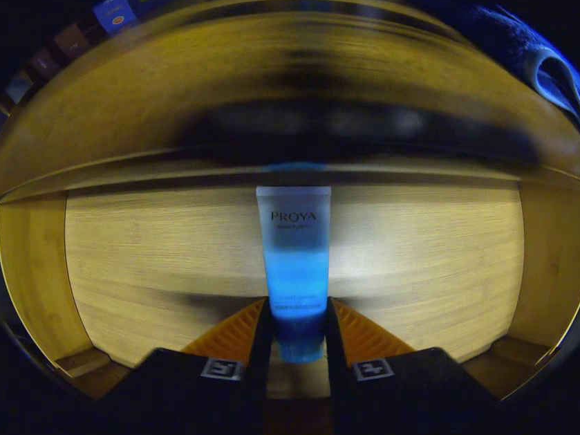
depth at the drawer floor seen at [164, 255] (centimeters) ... 16
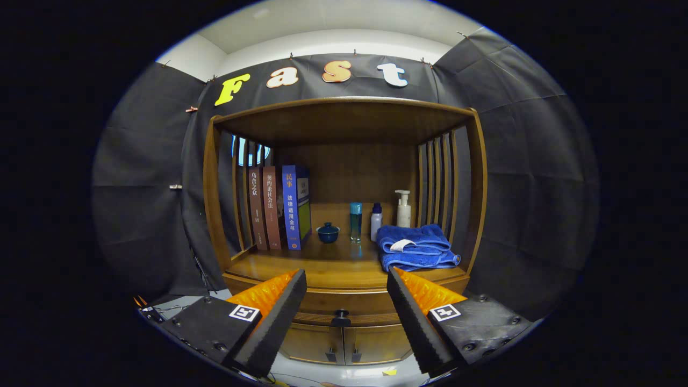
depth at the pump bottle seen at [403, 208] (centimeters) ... 52
